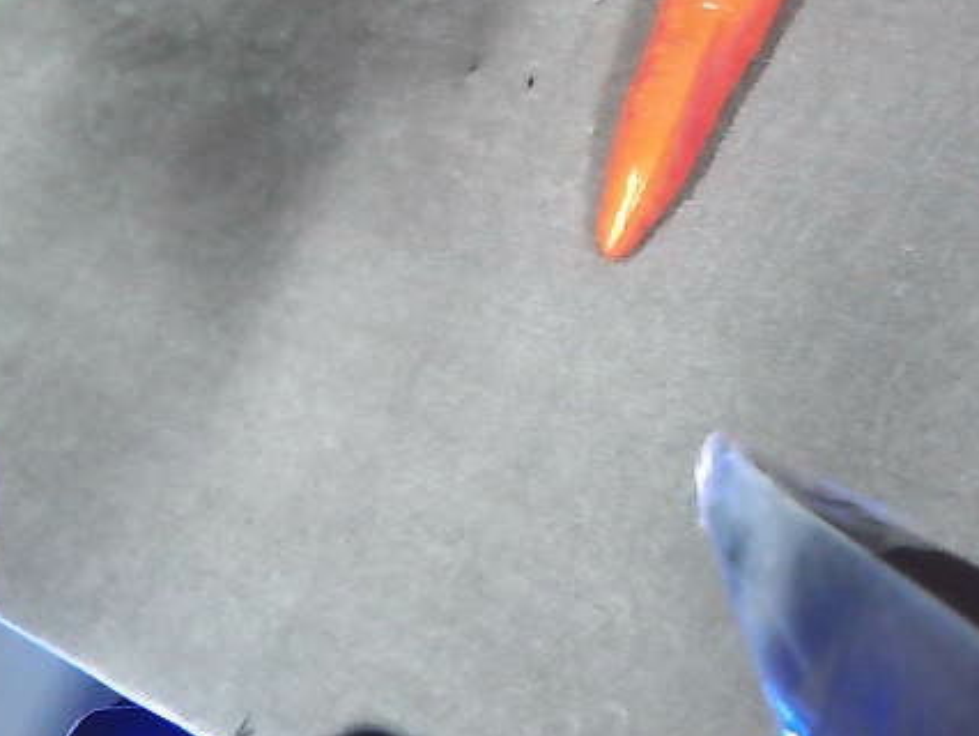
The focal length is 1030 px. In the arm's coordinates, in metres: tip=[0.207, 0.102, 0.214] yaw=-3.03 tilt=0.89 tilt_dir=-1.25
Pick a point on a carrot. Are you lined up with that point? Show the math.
Carrot: at (702, 65)
Where the gripper would land if lowered straight down: (510, 671)
Offset right in the image ≈ 0.078 m
Offset up in the image ≈ 0.181 m
Image right, in the arm's axes = (cos(yaw), sin(yaw)) = (cos(-3.03), sin(-3.03)) = (-0.994, -0.111)
Image up, in the arm's axes = (-sin(yaw), cos(yaw)) = (0.111, -0.994)
Move = offset right · image right + offset up · image up = 0.078 · (-0.994, -0.111) + 0.181 · (0.111, -0.994) = (-0.057, -0.189) m
Target = tip + move = (0.207, 0.102) + (-0.057, -0.189) = (0.150, -0.087) m
Length of the move = √((-0.057)² + (-0.189)²) = 0.197 m
Lined up (within 0.02 m)? 0.197 ≥ 0.02, so no
